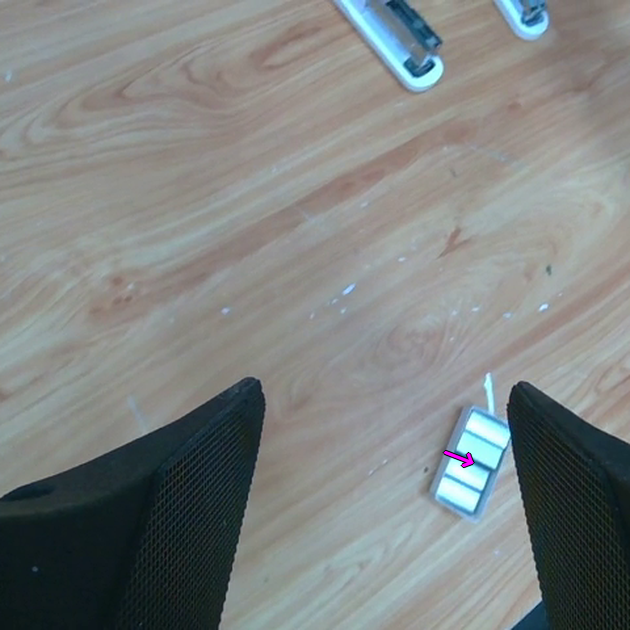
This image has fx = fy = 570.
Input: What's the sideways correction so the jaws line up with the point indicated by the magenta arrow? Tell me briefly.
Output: Something like 5cm to the right.
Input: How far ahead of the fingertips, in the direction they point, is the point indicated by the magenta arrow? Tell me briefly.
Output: Around 6cm forward.
